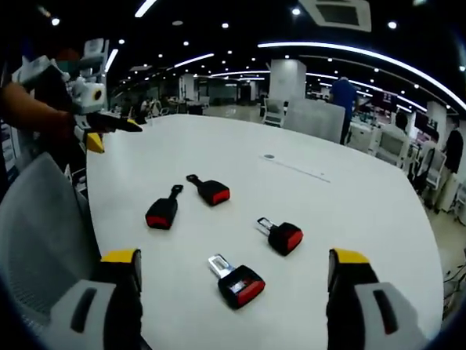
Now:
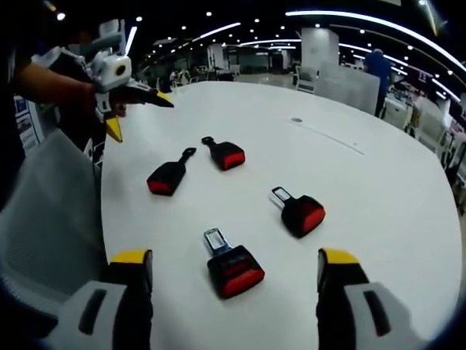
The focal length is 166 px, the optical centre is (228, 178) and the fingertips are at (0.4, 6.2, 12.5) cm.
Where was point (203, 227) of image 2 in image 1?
[204, 255]
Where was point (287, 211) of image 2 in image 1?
[272, 236]
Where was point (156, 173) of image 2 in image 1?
[152, 208]
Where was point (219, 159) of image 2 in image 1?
[207, 196]
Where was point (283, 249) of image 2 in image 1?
[273, 266]
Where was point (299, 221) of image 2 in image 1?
[283, 243]
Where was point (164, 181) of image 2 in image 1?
[161, 216]
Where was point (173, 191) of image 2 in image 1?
[170, 225]
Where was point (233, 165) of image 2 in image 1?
[220, 201]
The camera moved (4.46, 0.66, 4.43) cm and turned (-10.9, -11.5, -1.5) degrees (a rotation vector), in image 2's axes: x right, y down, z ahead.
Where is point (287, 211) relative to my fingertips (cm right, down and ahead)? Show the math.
Same point in image 1: (272, 236)
Lens distortion: small
Without the rotation = (272, 236) rotated by (10.9, 11.5, 1.5) degrees = (306, 207)
Disparity in x = 306 - 287 = 19 px
Pixels from centre = 306 - 228 = 78 px
Depth = (focal length * move right - pixels from centre * move ahead) / disparity = (166 * 4.46 - 78 * 4.43) / 19 = (740.36 - 345.54) / 19 = 394.82 / 19 = 20.8 cm
Right of the camera: about 7.8 cm
Down from the camera: about 4.4 cm
From the fingertips = (right, down, depth) - fingertips = (7.8, 4.4, 20.8) - (0.4, 6.2, 12.5) = (7.4, -1.8, 8.3) cm
If I closed now, would that point be between the fingertips? no
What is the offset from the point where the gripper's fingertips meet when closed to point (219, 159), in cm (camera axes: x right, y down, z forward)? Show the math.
Same point in image 1: (207, 196)
Lens distortion: small
Without the rotation = (207, 196) rotated by (10.9, 11.5, 1.5) degrees = (241, 164)
Disparity in x = 241 - 219 = 22 px
Pixels from centre = 241 - 228 = 13 px
Depth = (focal length * move right - pixels from centre * move ahead) / disparity = (166 * 4.46 - 13 * 4.43) / 22 = (740.36 - 57.59) / 22 = 682.77 / 22 = 31.0 cm
Right of the camera = (x - centre x) * depth / focal length = (219 - 228) * 31.0 / 166 = -1.7 cm
Down from the camera = (y - centre y) * depth / focal length = (159 - 178) * 31.0 / 166 = -3.5 cm
From the fingertips = (right, down, depth) - fingertips = (-1.7, -3.5, 31.0) - (0.4, 6.2, 12.5) = (-2.1, -9.7, 18.5) cm
If I closed now, would that point be between the fingertips? no
